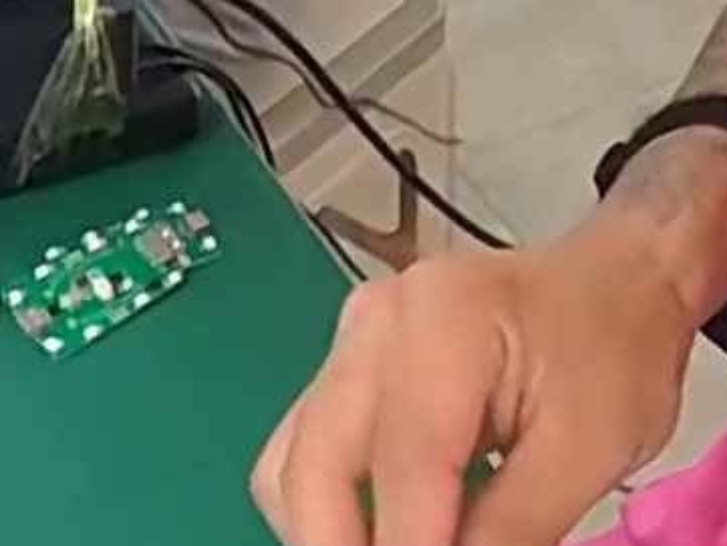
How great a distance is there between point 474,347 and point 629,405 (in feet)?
0.147

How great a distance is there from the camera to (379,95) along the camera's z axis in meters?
0.977

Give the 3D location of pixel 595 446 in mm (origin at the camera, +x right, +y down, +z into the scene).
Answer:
(53, 40, 310)

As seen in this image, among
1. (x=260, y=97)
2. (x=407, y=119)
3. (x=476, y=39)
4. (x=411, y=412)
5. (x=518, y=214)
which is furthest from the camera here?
(x=476, y=39)

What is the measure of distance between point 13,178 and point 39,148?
16 millimetres

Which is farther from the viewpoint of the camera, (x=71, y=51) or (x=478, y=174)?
(x=478, y=174)

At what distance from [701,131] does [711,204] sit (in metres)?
0.037

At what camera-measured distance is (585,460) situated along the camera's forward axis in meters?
0.309

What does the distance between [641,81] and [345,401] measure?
1.437m

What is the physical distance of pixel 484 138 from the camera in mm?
1617

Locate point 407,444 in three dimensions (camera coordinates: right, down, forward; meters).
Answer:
(0.010, 0.038, 0.291)

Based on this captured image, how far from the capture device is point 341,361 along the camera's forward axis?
0.312m

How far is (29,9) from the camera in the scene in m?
0.432

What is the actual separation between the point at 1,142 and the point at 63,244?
4.3 cm

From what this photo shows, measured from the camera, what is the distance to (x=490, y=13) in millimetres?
1898

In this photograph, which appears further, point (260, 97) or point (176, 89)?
point (260, 97)

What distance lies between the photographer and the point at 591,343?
31.4 centimetres

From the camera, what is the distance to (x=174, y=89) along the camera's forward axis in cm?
49.8

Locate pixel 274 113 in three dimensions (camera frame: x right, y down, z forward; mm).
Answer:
(-62, -111, 915)

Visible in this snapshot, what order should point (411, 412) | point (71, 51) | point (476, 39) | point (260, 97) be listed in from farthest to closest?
1. point (476, 39)
2. point (260, 97)
3. point (71, 51)
4. point (411, 412)

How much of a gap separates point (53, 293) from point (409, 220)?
2.759 feet

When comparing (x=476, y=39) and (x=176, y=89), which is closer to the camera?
(x=176, y=89)

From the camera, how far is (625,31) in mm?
1783
